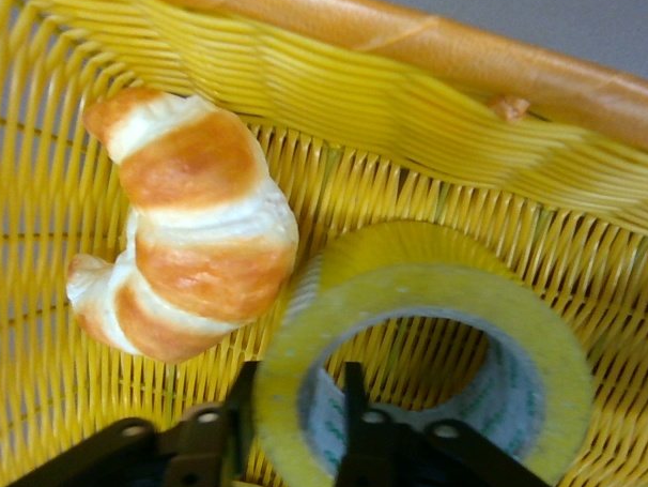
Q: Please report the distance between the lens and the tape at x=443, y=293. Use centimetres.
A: around 12.4 centimetres
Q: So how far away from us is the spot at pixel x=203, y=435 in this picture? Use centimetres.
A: around 11.1 centimetres
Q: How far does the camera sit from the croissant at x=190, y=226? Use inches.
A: around 4.9 inches
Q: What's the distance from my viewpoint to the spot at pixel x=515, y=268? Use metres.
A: around 0.172 metres
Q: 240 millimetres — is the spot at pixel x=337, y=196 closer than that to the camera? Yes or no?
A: yes
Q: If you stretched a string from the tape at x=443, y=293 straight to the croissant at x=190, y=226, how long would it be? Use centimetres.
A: around 7.8 centimetres
